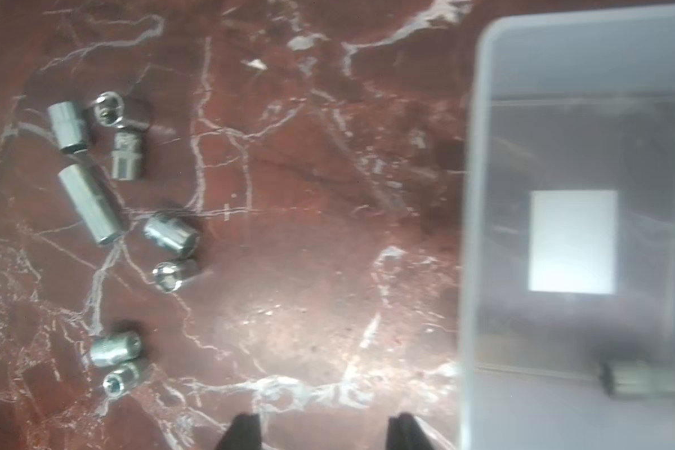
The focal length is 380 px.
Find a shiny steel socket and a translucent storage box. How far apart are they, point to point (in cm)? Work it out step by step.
Shiny steel socket: pixel (95, 210), depth ≈ 22.7 cm
Translucent storage box: pixel (669, 185), depth ≈ 17.0 cm
Difference in the image plane ≈ 29.1 cm
Depth difference = 22.7 - 17.0 = 5.7 cm
Straight-line distance = sqrt(difference in the image plane^2 + depth difference^2) = sqrt(29.1^2 + 5.7^2) = 29.7 cm
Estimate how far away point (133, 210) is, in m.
0.237
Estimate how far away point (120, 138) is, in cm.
22.0
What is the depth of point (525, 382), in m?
0.184
